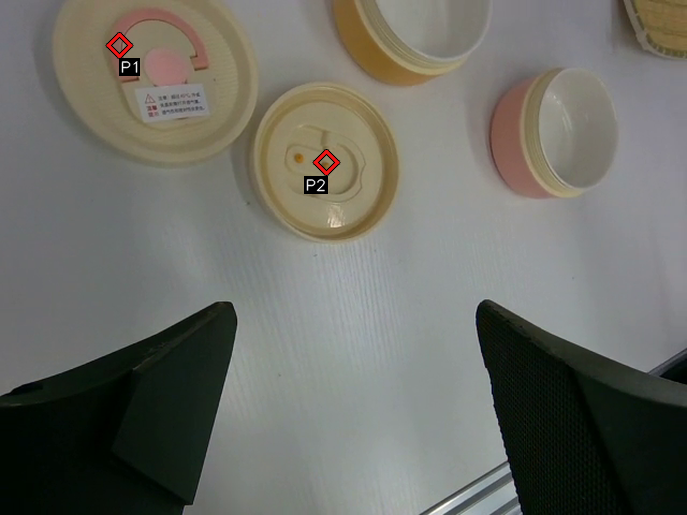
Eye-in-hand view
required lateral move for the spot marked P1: left
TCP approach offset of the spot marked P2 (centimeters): 17.4
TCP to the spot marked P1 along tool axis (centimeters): 16.7
